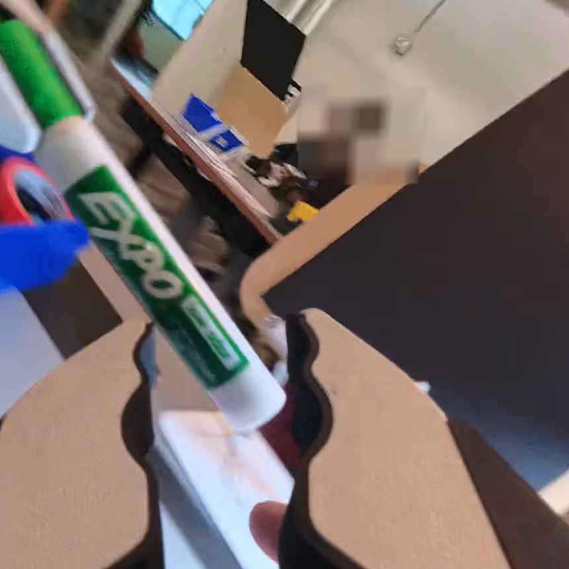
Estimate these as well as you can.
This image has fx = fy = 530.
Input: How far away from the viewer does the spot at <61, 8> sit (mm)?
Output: 4247
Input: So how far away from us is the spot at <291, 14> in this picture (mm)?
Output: 5446
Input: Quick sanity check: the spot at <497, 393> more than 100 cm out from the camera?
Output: No
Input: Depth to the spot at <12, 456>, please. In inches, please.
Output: 3.1
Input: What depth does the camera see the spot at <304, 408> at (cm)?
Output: 10.3
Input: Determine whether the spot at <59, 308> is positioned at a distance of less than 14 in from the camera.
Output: No
